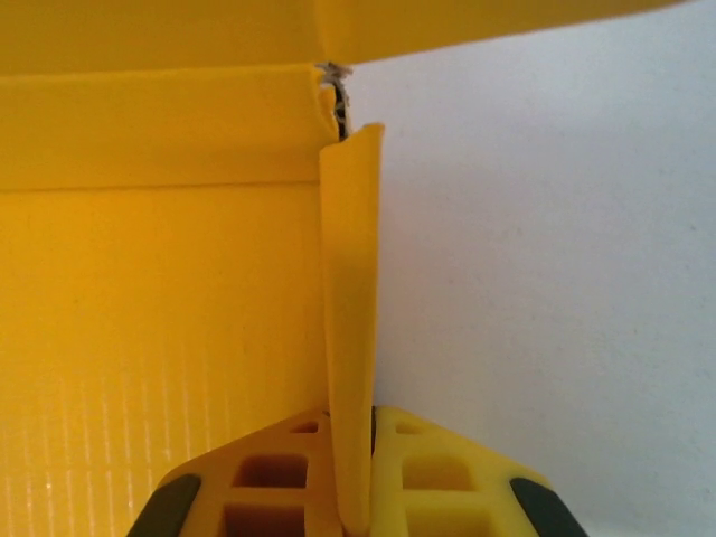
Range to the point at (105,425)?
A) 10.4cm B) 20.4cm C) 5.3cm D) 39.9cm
A
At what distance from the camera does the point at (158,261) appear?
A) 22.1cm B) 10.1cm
B
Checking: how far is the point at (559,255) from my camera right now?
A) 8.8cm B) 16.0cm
A
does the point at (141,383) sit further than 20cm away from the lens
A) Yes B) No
B
